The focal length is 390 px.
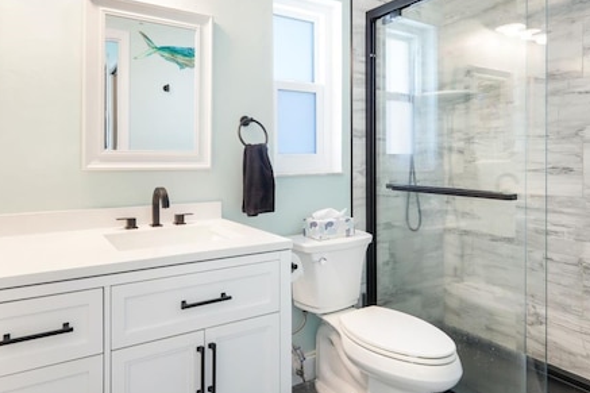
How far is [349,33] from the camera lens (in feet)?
7.41

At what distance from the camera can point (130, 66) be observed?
1.55 metres

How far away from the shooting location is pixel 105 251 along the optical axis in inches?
46.5

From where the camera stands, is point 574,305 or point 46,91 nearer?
point 46,91

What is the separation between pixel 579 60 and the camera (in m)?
2.24

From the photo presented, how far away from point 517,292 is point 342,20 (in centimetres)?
164

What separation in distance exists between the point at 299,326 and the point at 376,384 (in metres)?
0.52

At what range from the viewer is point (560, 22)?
7.50 ft

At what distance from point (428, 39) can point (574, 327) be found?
173 cm

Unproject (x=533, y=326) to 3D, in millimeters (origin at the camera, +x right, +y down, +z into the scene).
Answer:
(1252, 678, 2373)

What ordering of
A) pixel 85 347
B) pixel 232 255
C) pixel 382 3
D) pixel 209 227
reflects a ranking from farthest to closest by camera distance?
pixel 382 3 → pixel 209 227 → pixel 232 255 → pixel 85 347

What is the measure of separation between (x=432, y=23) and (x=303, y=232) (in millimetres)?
1346

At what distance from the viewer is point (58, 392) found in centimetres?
102

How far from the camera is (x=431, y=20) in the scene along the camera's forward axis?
2.19 metres

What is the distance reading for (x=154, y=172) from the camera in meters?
1.66

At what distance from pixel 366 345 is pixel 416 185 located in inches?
38.7

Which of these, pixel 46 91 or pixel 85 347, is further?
pixel 46 91

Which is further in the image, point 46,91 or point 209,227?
point 209,227

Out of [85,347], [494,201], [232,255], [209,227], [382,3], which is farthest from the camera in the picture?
[382,3]

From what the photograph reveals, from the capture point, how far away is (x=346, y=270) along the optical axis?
2022mm

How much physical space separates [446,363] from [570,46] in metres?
1.81

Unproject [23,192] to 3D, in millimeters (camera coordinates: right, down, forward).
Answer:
(-1031, -12, 1358)

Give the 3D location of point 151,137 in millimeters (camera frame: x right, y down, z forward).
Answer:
(-635, -263, 1639)
